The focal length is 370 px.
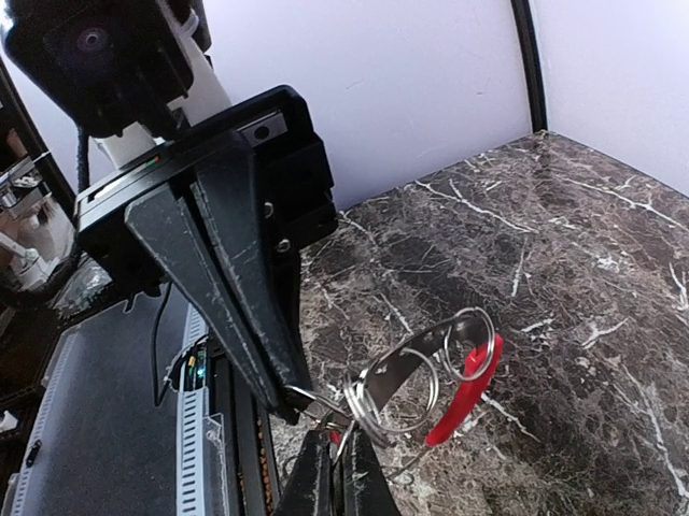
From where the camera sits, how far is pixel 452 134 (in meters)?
0.733

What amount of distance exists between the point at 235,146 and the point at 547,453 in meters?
0.331

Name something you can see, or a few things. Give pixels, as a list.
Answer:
- keyring [360, 404]
- key [335, 436]
- curved red sleeve [464, 393]

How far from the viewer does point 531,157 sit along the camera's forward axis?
63.7cm

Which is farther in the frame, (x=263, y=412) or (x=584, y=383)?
(x=263, y=412)

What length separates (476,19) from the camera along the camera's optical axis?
0.610m

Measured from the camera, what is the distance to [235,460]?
1.156 ft

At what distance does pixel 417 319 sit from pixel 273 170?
0.334 meters

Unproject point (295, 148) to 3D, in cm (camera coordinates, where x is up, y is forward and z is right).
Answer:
(4.3, 14.0, -1.5)

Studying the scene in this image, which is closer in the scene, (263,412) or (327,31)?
(263,412)

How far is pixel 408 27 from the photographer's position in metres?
0.598

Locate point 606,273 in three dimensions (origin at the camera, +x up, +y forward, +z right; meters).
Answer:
(-0.018, 0.372, 0.337)

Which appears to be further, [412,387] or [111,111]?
[412,387]

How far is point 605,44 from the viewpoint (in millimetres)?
456

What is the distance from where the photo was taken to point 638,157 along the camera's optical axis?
0.501 meters

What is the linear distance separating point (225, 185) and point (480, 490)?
1.005 feet

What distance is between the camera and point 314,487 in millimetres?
66

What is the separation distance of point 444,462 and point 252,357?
27.5 centimetres
